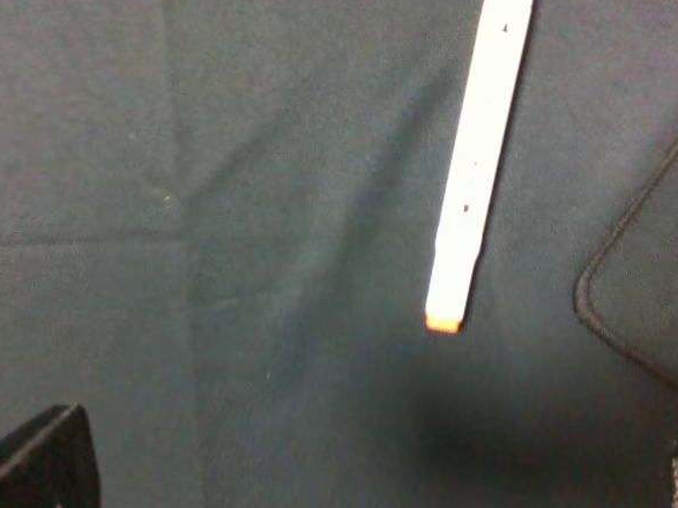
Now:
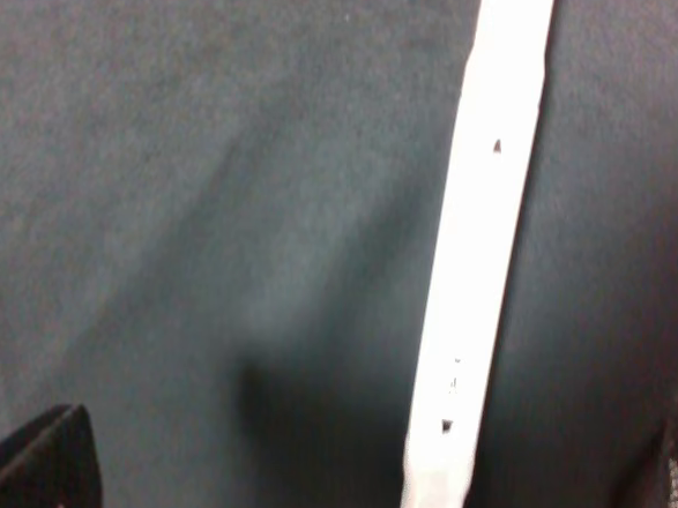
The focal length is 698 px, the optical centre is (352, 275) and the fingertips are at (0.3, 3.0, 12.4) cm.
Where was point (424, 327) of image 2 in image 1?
[453, 154]
